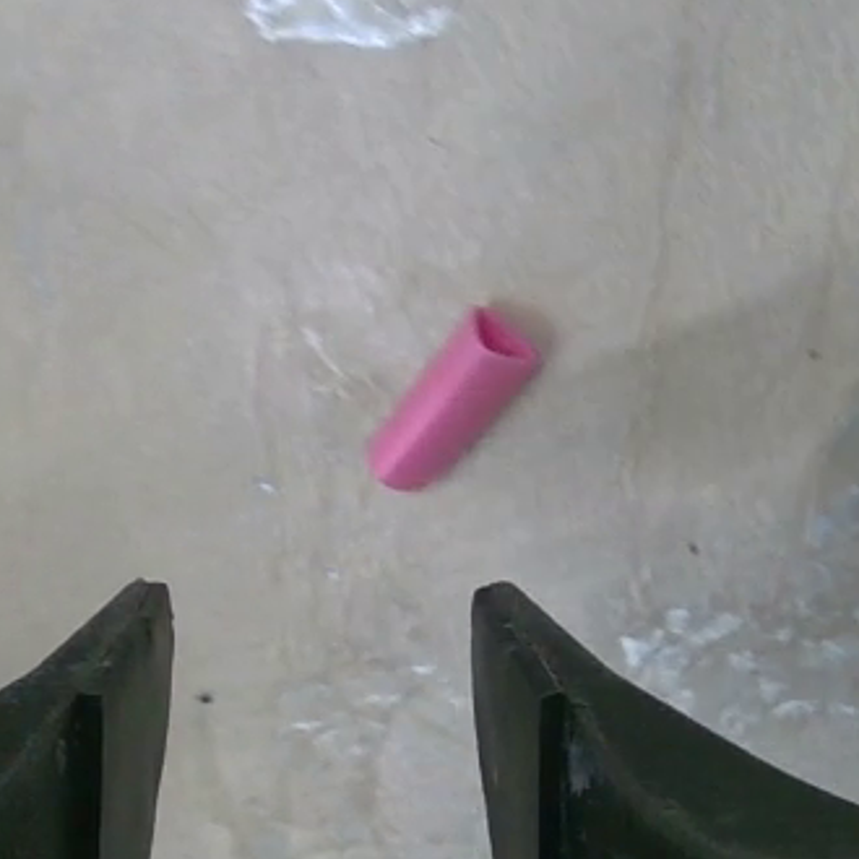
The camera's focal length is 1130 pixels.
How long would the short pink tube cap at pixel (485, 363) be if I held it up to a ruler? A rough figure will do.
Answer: I'd put the short pink tube cap at pixel (485, 363) at 3 centimeters.
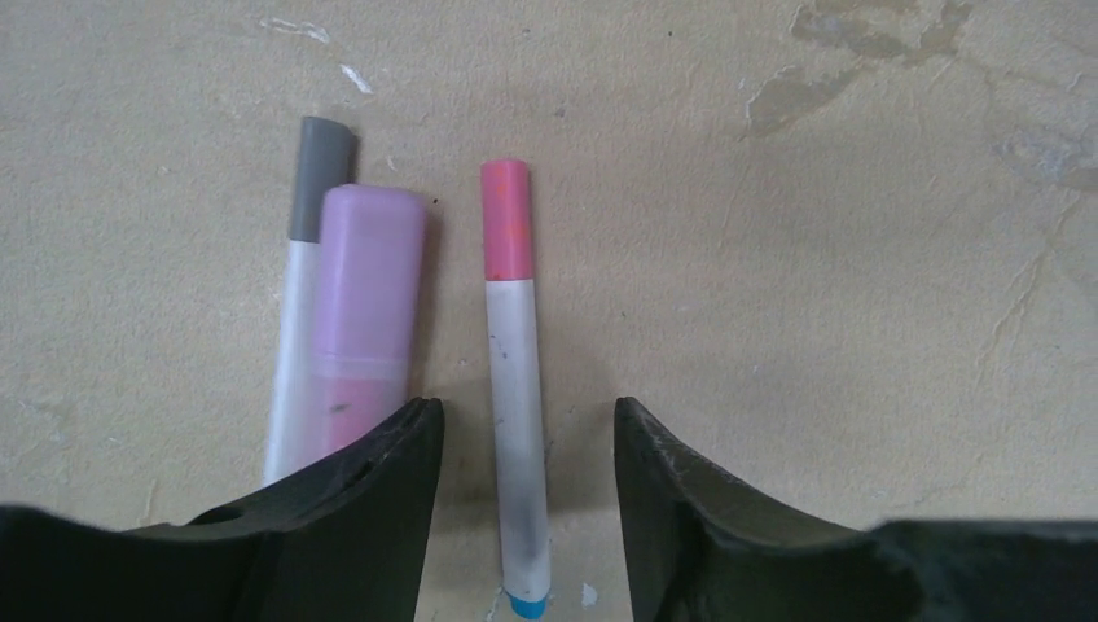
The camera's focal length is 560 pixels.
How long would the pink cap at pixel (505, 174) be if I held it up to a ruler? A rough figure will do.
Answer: I'd put the pink cap at pixel (505, 174) at 3 centimeters.
